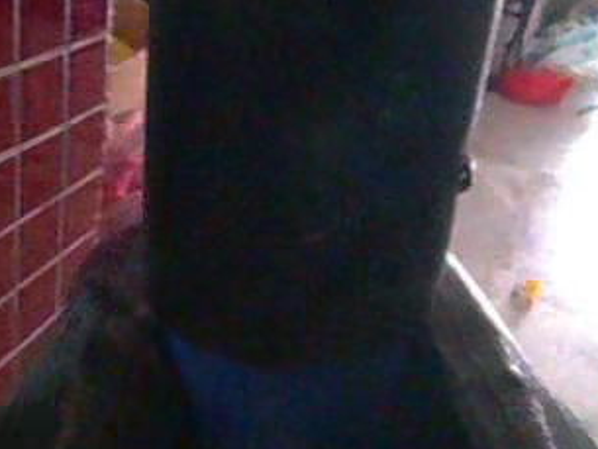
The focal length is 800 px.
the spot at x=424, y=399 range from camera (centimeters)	6.7
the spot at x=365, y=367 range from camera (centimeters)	6.6
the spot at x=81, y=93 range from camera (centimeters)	46.6
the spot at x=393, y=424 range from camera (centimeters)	7.1
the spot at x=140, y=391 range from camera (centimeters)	6.1
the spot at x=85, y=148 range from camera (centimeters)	49.3
